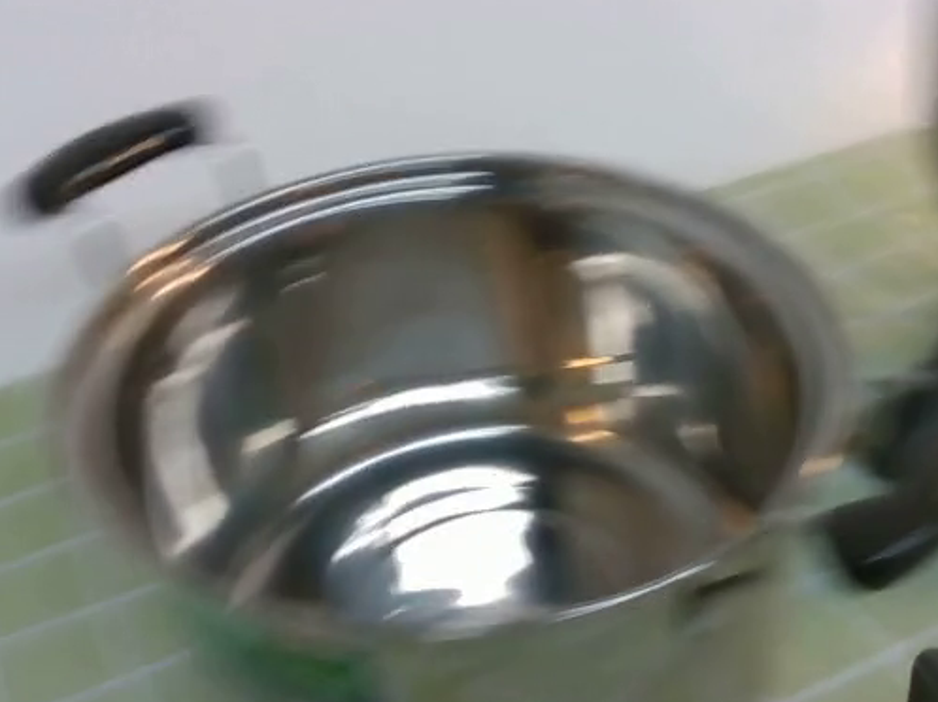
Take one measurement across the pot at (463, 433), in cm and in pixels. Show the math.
Actual size ≈ 23.3 cm
Edges: (68, 355), (763, 593)
Size in the image = √((763 - 68)² + (593 - 355)²) = 735 px
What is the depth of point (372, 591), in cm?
44.7
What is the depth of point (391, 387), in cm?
46.8
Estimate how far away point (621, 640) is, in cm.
30.0
